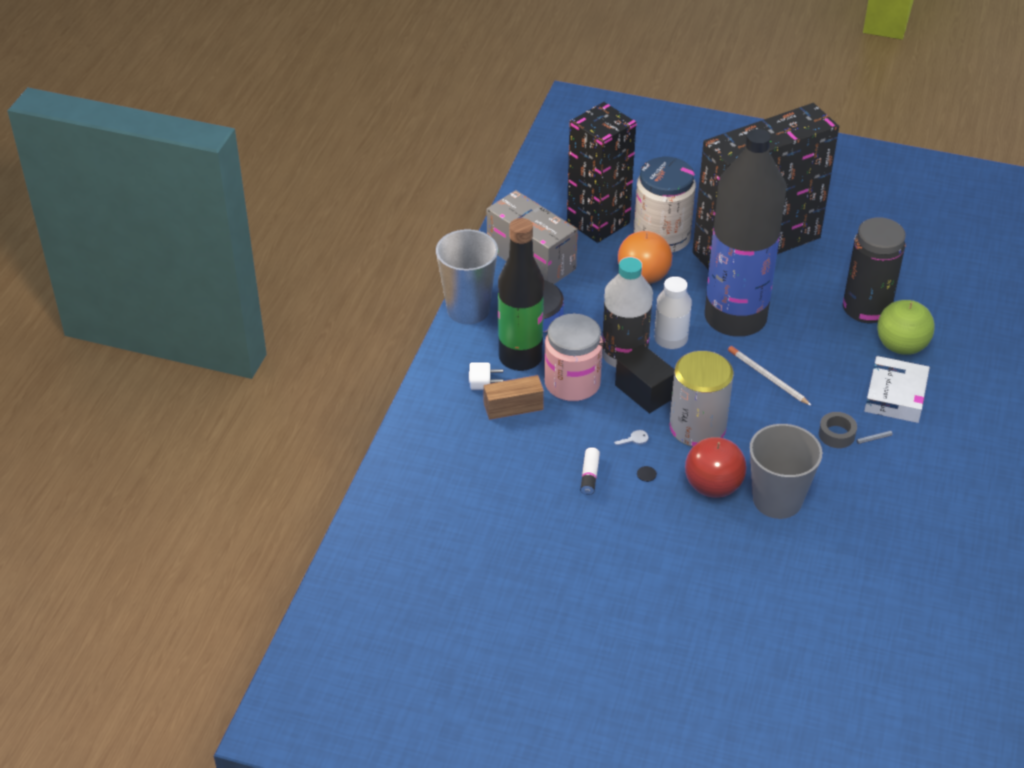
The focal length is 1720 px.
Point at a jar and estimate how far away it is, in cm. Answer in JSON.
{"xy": [573, 357], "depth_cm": 223.2}
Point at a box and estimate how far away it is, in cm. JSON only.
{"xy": [600, 171], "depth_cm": 242.2}
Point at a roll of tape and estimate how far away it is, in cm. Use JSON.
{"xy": [840, 422], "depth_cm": 225.3}
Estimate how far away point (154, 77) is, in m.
4.31
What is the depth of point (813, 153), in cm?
239.0
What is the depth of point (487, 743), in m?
1.92
